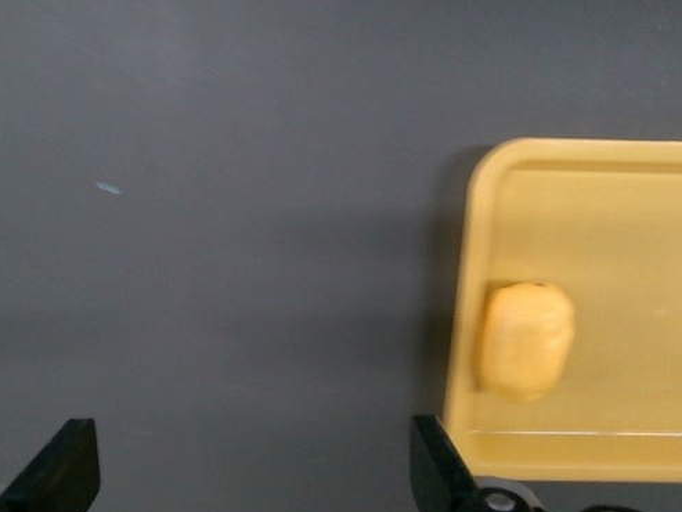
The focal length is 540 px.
Prompt: Where does the tray at pixel [645, 230] sit relative to the end effector, in its frame, along all three axes?
Response: right: 273 mm, up: 56 mm, forward: 236 mm

